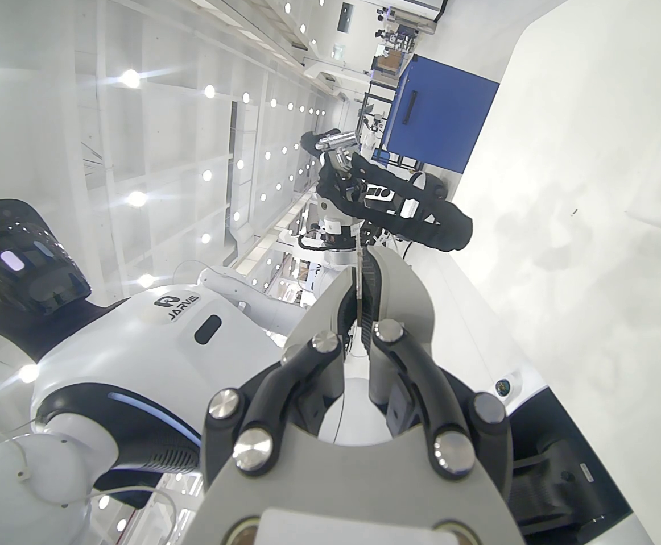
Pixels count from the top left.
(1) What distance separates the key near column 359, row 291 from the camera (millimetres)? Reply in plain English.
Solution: Somewhere near 115 millimeters.
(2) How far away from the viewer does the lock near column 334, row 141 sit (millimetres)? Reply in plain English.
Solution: About 341 millimeters.
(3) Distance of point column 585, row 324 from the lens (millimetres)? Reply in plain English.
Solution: 302 millimeters or so.
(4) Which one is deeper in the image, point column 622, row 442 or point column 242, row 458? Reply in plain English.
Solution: Point column 622, row 442 is the more distant one.
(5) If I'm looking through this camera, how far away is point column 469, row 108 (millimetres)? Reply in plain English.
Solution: 1087 millimeters.
